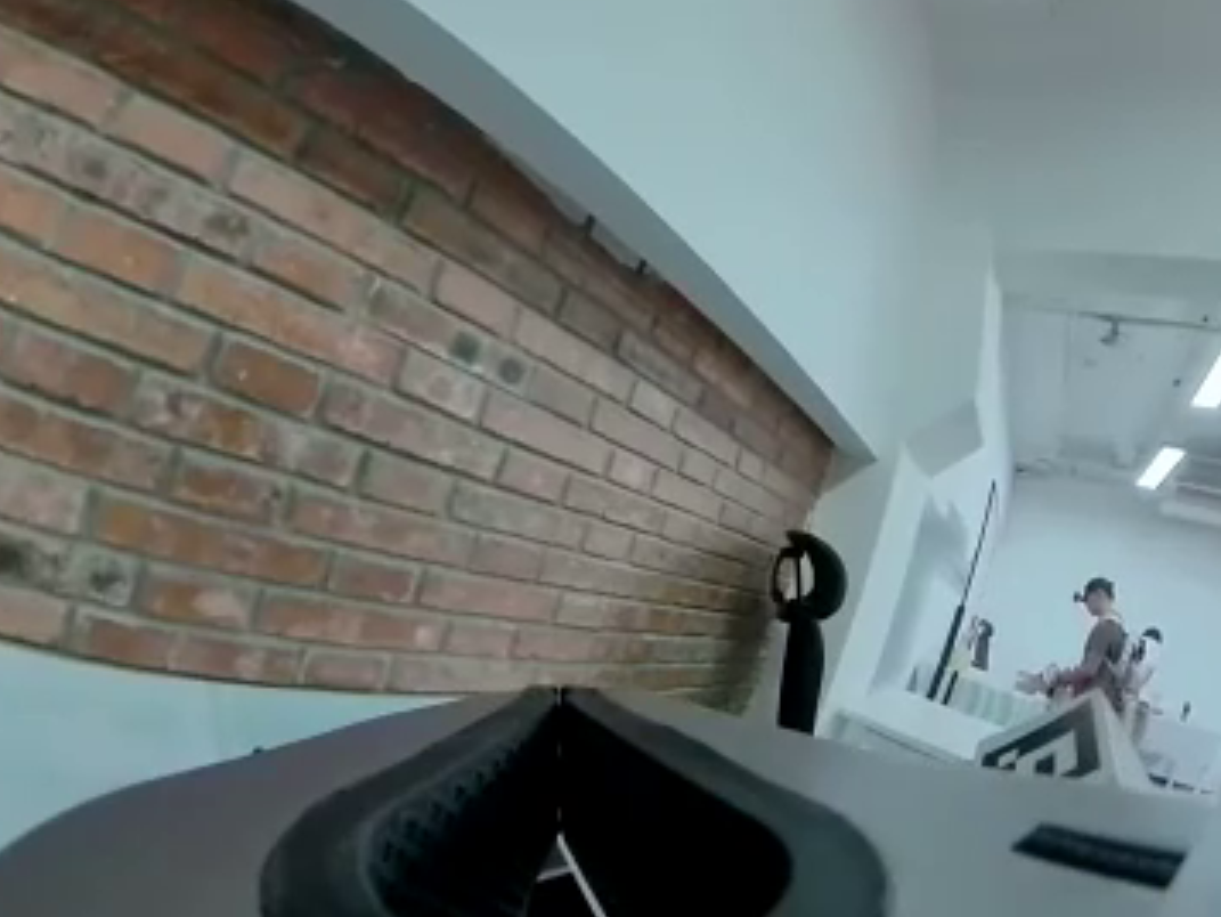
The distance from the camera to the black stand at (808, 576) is 100.0 cm.
